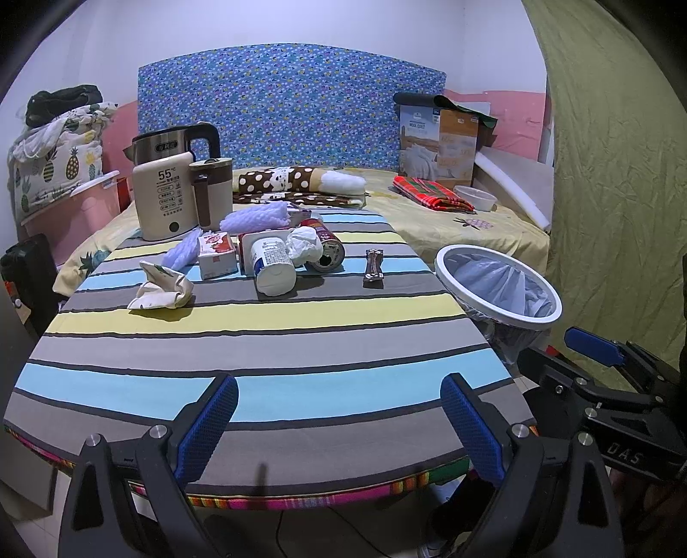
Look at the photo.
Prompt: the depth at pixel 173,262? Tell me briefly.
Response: Maybe 30.9 centimetres.

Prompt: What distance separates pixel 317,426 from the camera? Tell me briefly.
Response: Approximately 17.7 centimetres.

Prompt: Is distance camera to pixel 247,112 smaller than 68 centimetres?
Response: No

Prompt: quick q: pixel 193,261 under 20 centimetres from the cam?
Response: No

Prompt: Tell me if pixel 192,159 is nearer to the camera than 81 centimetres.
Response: Yes

